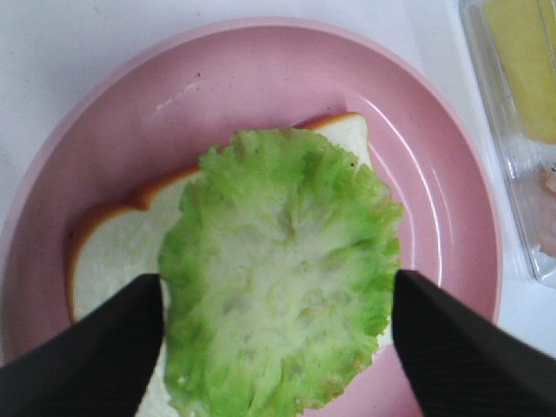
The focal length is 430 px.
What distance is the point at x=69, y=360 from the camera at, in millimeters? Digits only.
76

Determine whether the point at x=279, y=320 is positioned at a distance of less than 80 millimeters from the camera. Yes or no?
No.

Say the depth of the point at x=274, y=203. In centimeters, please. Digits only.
16.2

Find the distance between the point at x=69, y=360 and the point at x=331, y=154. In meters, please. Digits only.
0.120

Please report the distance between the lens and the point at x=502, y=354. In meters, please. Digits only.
0.077

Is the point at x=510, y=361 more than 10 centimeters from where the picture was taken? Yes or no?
No.

